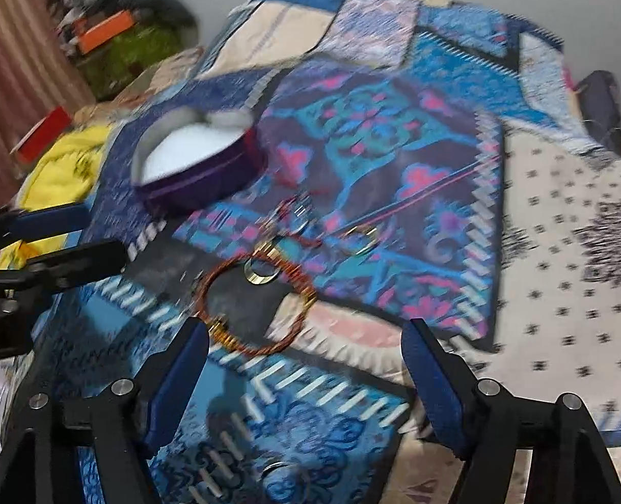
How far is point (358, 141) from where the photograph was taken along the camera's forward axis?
210mm

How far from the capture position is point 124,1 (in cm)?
94.6

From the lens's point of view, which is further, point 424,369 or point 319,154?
point 319,154

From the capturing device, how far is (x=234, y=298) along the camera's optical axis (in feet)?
0.539

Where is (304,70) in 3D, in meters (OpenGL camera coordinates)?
(-0.005, 0.176, -0.269)

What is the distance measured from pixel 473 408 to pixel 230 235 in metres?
0.161

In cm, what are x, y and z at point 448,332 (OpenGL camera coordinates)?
(6.9, -4.0, -14.4)

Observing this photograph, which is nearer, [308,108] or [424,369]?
[424,369]

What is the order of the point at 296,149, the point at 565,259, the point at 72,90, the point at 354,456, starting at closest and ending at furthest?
the point at 354,456, the point at 565,259, the point at 296,149, the point at 72,90

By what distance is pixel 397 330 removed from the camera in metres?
0.147

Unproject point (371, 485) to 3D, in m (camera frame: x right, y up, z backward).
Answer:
(0.026, -0.099, -0.105)

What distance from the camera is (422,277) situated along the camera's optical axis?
164 mm

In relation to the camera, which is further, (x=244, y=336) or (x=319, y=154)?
(x=319, y=154)

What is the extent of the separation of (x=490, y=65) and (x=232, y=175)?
1.803 feet

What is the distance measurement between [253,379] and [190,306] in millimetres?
54

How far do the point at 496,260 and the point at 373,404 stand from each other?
10.8 cm

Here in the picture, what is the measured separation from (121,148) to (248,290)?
240 millimetres

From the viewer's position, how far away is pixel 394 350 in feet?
0.464

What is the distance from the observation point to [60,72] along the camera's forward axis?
3.632ft

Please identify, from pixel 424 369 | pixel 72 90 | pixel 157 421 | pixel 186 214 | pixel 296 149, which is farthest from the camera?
pixel 72 90

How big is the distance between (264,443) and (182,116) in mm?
246

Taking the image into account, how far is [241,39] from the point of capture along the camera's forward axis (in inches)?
19.50

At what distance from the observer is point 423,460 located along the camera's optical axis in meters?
0.109
